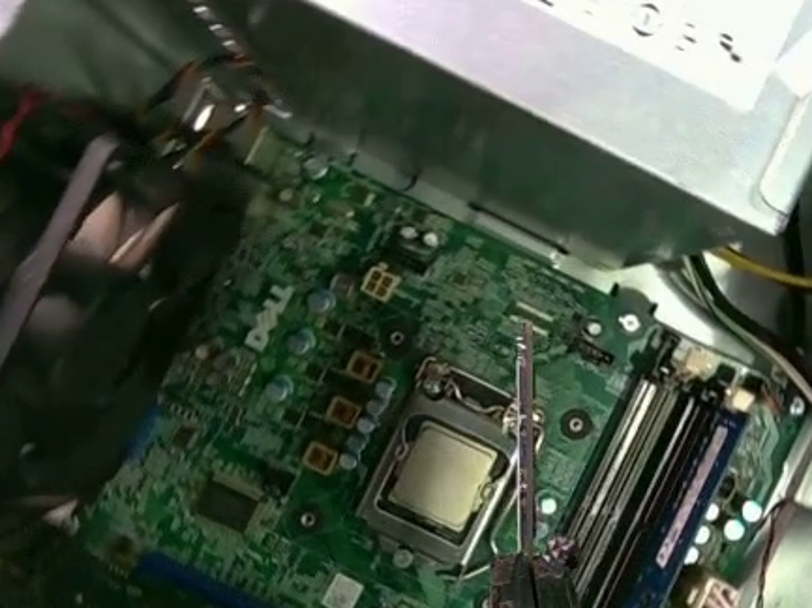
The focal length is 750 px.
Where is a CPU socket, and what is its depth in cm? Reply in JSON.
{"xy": [439, 486], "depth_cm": 27.3}
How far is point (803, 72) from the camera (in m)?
0.14
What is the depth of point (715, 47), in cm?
14.3
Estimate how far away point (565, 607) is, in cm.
12.5
